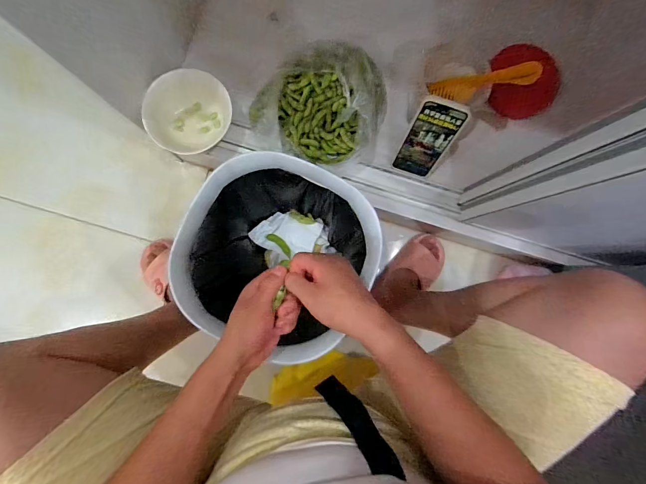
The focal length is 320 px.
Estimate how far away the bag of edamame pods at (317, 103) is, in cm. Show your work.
Opposite edges: (249, 108), (386, 107)
Real size parallel to the image plane: about 25.6 cm
Size in pixels = sqrt((386 - 249)^2 + (108 - 107)^2) = 137 px
Distance from the camera = focal length * real size / size in pixels = 320 * 25.6 / 137 = 59.8 cm
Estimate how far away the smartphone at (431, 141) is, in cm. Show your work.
Opposite edges: (451, 100), (414, 175)
Real size parallel to the image plane: about 14.7 cm
Size in pixels = sqrt((451 - 414)^2 + (175 - 100)^2) = 84 px
Distance from the camera = focal length * real size / size in pixels = 320 * 14.7 / 84 = 56.0 cm
